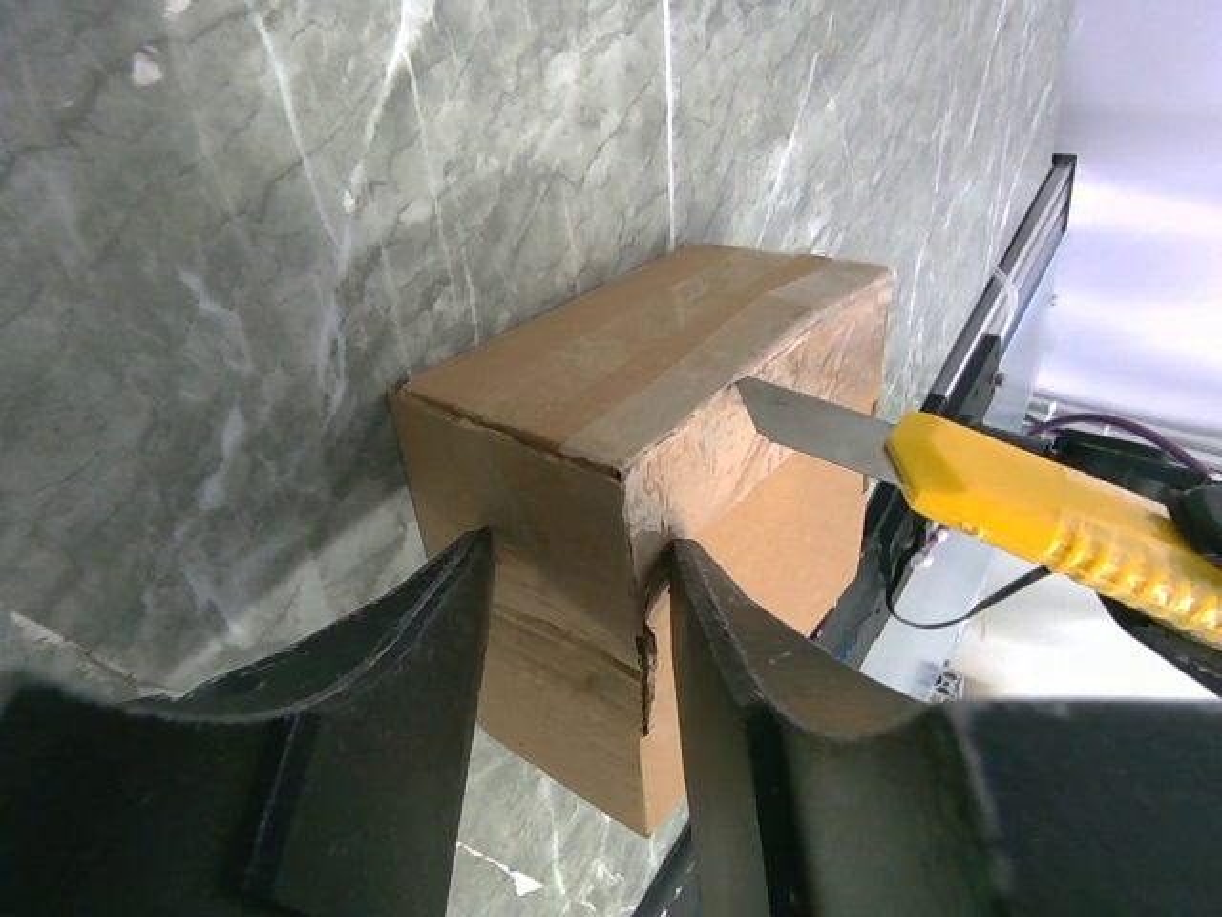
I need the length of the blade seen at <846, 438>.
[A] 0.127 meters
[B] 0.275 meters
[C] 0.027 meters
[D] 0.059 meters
C
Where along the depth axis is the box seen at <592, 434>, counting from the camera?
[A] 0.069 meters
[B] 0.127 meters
B
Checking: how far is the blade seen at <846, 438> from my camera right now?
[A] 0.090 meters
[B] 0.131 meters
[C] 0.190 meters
B
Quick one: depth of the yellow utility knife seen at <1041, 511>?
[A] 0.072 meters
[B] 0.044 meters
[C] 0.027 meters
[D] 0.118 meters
D
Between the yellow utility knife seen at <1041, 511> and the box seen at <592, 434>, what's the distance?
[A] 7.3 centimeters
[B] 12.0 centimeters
A
